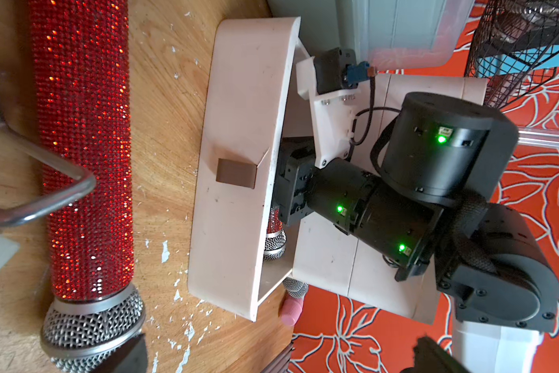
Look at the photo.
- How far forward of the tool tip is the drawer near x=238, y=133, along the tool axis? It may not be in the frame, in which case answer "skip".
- 0.179 metres
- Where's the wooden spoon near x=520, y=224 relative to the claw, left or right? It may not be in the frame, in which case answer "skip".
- skip
